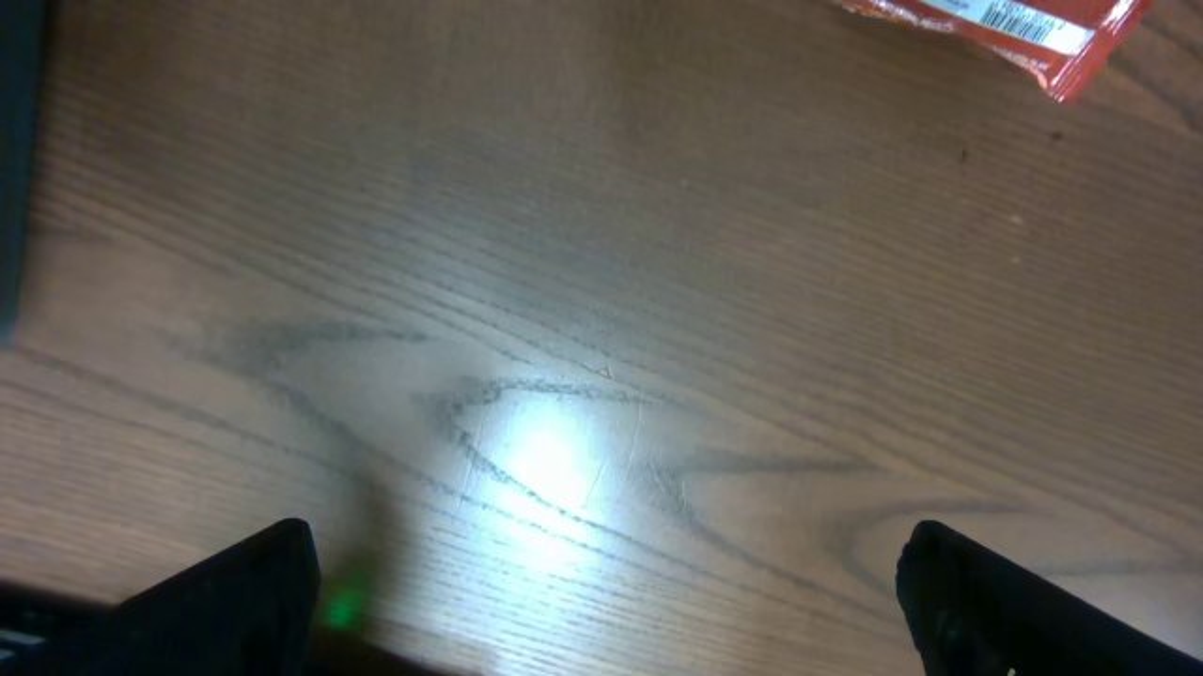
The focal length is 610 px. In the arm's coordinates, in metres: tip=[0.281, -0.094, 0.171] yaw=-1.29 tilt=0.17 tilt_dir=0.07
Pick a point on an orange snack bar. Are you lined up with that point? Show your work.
Orange snack bar: pixel (987, 29)
Going straight down, the gripper lands at: (589, 297)
Gap right in the image ≈ 0.144 m
Gap up in the image ≈ 0.106 m
Image right, in the arm's axes = (cos(yaw), sin(yaw)) = (cos(-1.29), sin(-1.29)) = (0.277, -0.961)
Image up, in the arm's axes = (-sin(yaw), cos(yaw)) = (0.961, 0.277)
Move = gap right × image right + gap up × image up = 0.144 × (0.277, -0.961) + 0.106 × (0.961, 0.277) = (0.142, -0.109) m
Goal = tip + move = (0.281, -0.094) + (0.142, -0.109) = (0.423, -0.203) m
Length of the move = √(0.142² + (-0.109)²) = 0.179 m
Lined up (within 0.02 m)? 0.179 ≥ 0.02, so no
